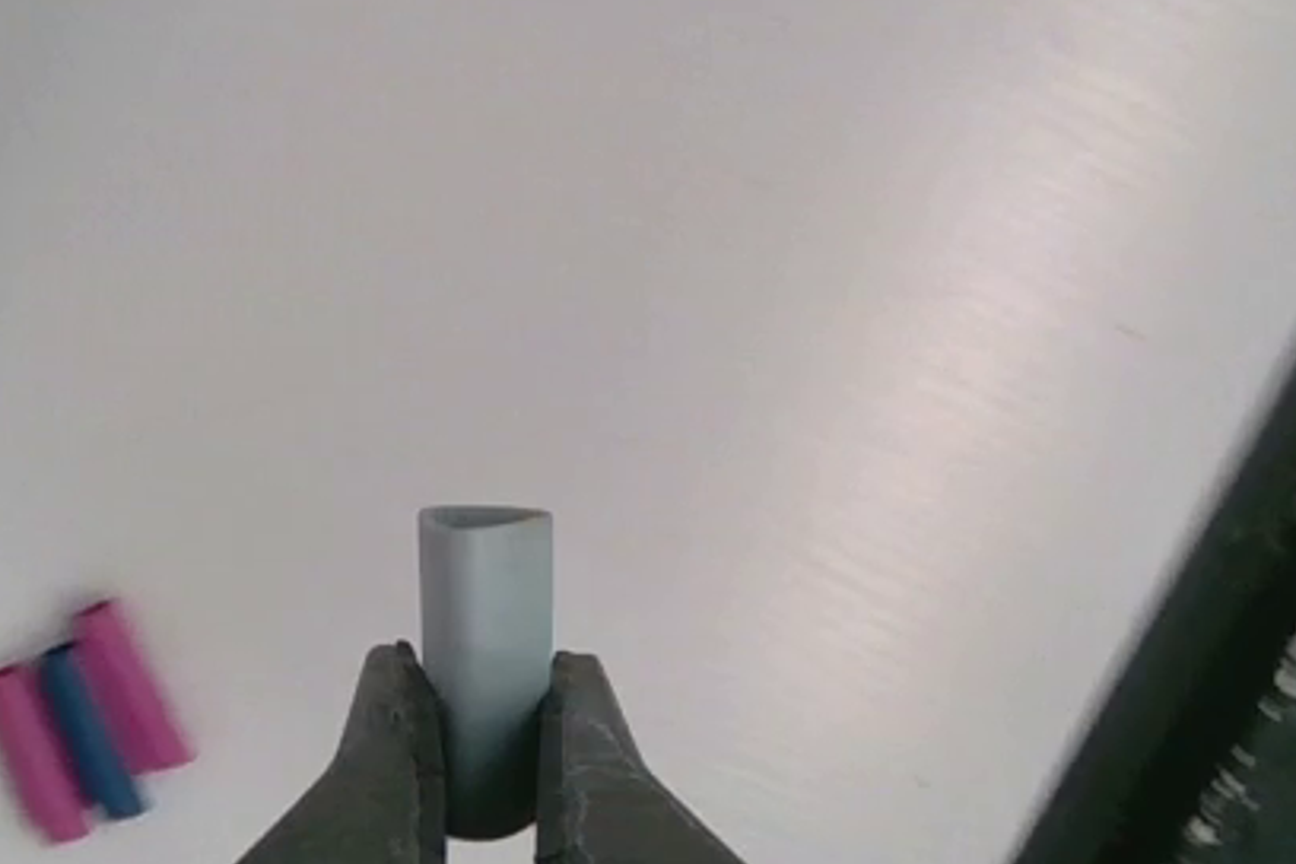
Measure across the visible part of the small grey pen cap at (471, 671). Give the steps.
True size: about 1.1 cm
Endpoints: (427, 671), (547, 671)
Size in pixels = 547 - 427 = 120 px
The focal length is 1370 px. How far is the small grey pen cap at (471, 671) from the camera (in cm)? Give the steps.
Depth = focal length * true size / size in pixels = 1370 * 1.1 / 120 = 12.6 cm
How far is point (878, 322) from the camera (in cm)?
31.0
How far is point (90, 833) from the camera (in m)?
0.315
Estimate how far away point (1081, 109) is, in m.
0.303
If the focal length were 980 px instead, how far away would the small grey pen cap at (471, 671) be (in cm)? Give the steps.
Depth = focal length * true size / size in pixels = 980 * 1.1 / 120 = 9.0 cm
